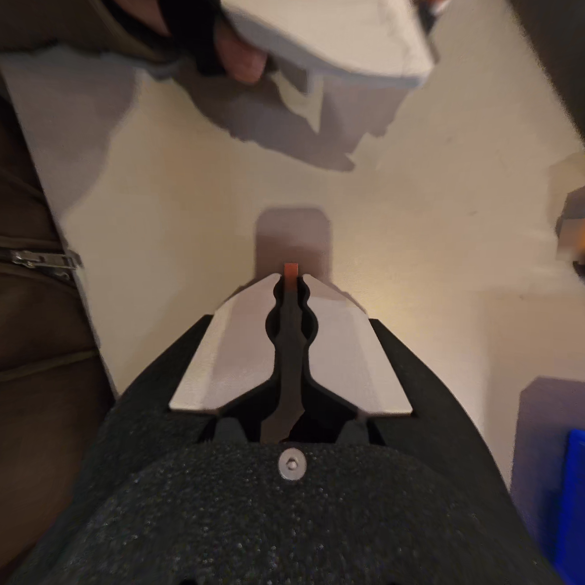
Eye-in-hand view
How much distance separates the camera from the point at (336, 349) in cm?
It's 8.2 centimeters away.
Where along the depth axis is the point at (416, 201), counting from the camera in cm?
The depth is 14.5 centimeters.
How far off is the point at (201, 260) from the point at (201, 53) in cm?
Around 10.7 centimeters.
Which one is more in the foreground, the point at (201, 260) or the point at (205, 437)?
The point at (205, 437) sits closer.
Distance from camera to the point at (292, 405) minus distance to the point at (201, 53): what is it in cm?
by 7.2 centimeters
